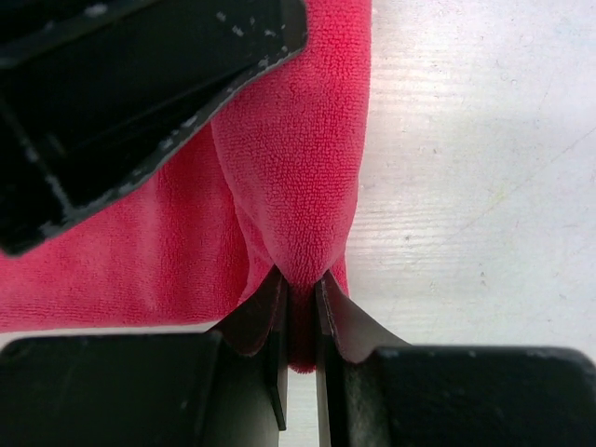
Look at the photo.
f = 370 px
Prompt: How much more distant from the viewpoint is pixel x=450, y=242 than pixel x=357, y=329?
Response: 9.9 centimetres

Prompt: I'm trying to figure out if pixel x=269, y=33 or pixel x=554, y=89 is closer to the camera. Which?
Response: pixel x=269, y=33

Prompt: How far away does pixel x=366, y=67 sit from the point where this was shot?
Response: 12.3 centimetres

Prompt: Is it pixel x=254, y=106 or pixel x=28, y=400 that's farther from the camera?
Response: pixel x=254, y=106

Prompt: Please determine how far apart pixel x=269, y=33 and pixel x=357, y=329 are.
Response: 7.4 centimetres

Prompt: How far is pixel x=254, y=106 from pixel x=366, y=67?
Response: 4.0 centimetres

